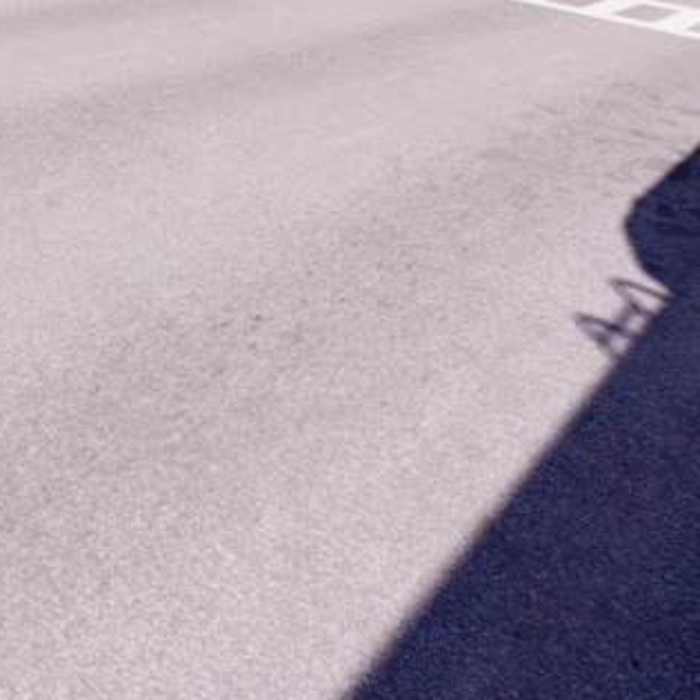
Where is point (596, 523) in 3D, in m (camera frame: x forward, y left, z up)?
(3.51, -1.14, -0.79)

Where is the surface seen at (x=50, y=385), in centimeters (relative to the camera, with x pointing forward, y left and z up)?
(380, 164, -18)

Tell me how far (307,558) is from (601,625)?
1.23 metres

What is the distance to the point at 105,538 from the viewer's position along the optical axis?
3.11 metres

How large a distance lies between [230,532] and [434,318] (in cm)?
209

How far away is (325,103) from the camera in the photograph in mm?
7841

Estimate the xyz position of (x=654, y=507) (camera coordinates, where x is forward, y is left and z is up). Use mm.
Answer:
(3630, -1459, -740)

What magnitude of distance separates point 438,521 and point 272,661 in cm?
101

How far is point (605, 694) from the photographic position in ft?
9.41

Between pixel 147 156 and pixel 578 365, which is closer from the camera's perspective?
pixel 578 365

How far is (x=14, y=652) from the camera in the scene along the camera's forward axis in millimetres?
2693

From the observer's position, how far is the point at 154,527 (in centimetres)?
319

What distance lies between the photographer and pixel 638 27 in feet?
41.3

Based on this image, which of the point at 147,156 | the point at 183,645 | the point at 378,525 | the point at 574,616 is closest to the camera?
the point at 183,645

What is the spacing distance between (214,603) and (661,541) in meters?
2.05

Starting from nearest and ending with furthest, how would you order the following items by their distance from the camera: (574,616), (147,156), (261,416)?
1. (574,616)
2. (261,416)
3. (147,156)

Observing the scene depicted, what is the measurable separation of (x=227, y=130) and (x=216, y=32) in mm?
3882

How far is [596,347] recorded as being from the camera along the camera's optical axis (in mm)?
4629

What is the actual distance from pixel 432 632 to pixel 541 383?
5.88 feet

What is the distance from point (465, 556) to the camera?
327cm

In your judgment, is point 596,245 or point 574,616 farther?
point 596,245

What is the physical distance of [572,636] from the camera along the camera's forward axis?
304 centimetres

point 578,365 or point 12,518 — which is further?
point 578,365
